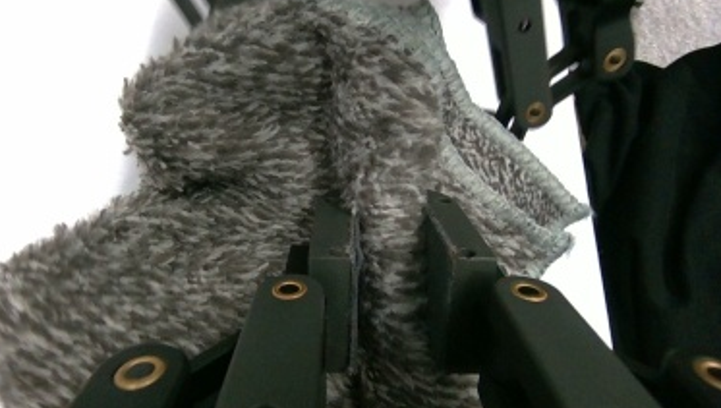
does point (20, 217) sit closer to the lens than point (312, 116) does
=> no
Which is the more faraway one, point (339, 55) or point (493, 4)?
=> Point (493, 4).
Give the depth of point (354, 258) relative to the camera. A rough figure will do.
=> Depth: 8cm.
Give the depth of point (120, 263) relative to the camera. A rough figure will do.
=> 9cm or so.
